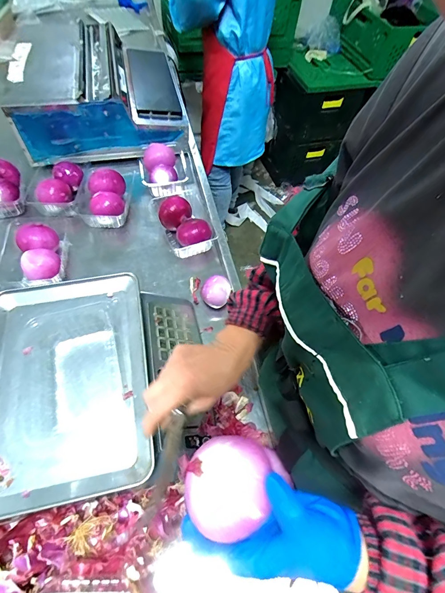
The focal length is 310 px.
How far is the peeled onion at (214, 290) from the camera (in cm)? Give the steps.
Opposite edges: (216, 275), (216, 309)
True size ≈ 6.9 cm
Size in pixels = 309 − 275 = 34 px
Distance = focal length × true size / size in pixels = 310 × 6.9 / 34 = 62.9 cm
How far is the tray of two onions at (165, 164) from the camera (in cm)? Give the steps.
Opposite edges: (139, 164), (186, 164)
True size ≈ 12.1 cm
Size in pixels = 186 − 139 = 47 px
Distance = focal length × true size / size in pixels = 310 × 12.1 / 47 = 79.8 cm
